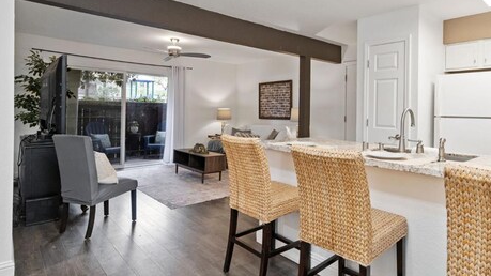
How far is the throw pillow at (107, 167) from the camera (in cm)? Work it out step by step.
Edge pixels: (103, 153), (108, 184)
Physical size: about 32.5 cm
Apparent size = sqrt((108 - 103)^2 + (184 - 153)^2) = 31 px
Focal length: about 320 px
Depth = focal length * physical size / apparent size = 320 * 32.5 / 31 = 335.5 cm
